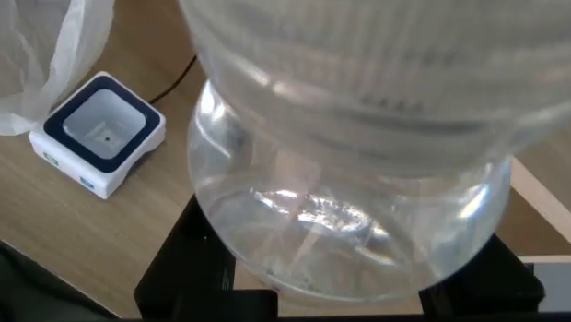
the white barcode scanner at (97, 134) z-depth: 33.5 centimetres
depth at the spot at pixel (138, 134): 35.3 centimetres
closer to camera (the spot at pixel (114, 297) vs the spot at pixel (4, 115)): the spot at pixel (4, 115)
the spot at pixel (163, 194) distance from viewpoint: 40.1 centimetres
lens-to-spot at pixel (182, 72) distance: 46.9 centimetres
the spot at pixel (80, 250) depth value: 34.5 centimetres
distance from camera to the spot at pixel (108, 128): 34.0 centimetres
